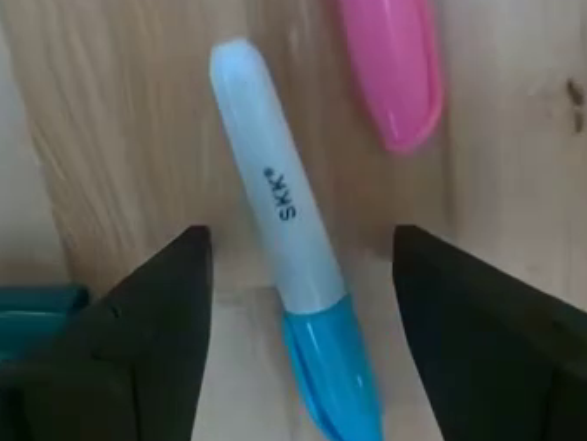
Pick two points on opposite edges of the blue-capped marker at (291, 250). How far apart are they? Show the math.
Physical span ~ 1.1 cm
Opposite edges: (268, 258), (328, 240)
Span in the image = sqrt((328 - 268)**2 + (258 - 240)**2) = 63 px
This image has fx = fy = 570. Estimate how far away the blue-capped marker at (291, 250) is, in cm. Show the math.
Depth = focal length * physical span / span in the image = 570 * 1.1 / 63 = 10.0 cm
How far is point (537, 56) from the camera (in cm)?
9.9
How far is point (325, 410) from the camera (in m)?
0.109
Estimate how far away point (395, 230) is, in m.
0.106
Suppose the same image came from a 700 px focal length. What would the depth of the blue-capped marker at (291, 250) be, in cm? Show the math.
Depth = focal length * physical span / span in the image = 700 * 1.1 / 63 = 12.2 cm
